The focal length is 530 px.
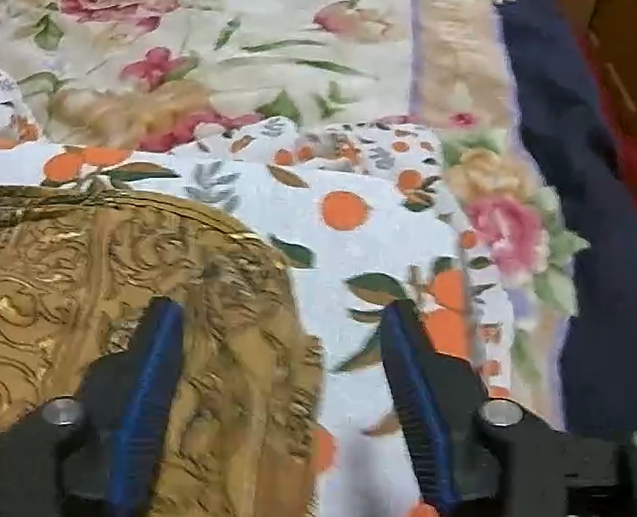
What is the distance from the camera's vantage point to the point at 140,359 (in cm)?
9.4

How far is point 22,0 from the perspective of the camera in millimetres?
943

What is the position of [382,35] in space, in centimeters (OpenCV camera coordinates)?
(12.3, -40.6, 90.8)

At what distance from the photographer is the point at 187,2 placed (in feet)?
3.095

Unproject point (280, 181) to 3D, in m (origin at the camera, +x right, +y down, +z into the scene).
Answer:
(-0.024, -0.048, 0.330)

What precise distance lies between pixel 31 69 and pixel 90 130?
251mm

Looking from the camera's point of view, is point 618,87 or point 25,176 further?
point 618,87

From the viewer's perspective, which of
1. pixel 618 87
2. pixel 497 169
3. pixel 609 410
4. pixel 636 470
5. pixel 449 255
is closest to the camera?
pixel 636 470

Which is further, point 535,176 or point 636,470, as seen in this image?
point 535,176

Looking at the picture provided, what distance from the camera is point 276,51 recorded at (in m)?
0.850

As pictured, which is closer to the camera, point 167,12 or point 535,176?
point 535,176

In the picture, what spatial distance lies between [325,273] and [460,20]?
875 mm

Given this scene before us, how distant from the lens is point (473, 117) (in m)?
0.786

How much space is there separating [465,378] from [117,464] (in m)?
0.061

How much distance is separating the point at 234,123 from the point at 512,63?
1.763ft

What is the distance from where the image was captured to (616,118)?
5.066 feet

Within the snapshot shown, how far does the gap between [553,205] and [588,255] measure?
0.092 metres

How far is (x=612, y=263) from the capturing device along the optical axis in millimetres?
638

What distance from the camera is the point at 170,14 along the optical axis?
36.04 inches

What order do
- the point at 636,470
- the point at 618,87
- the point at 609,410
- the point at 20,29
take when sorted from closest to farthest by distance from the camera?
the point at 636,470, the point at 609,410, the point at 20,29, the point at 618,87

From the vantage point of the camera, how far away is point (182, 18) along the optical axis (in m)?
0.903

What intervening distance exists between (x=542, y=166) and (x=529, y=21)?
45.2 cm

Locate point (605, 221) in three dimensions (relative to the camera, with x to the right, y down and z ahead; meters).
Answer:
(0.412, -0.040, 0.679)
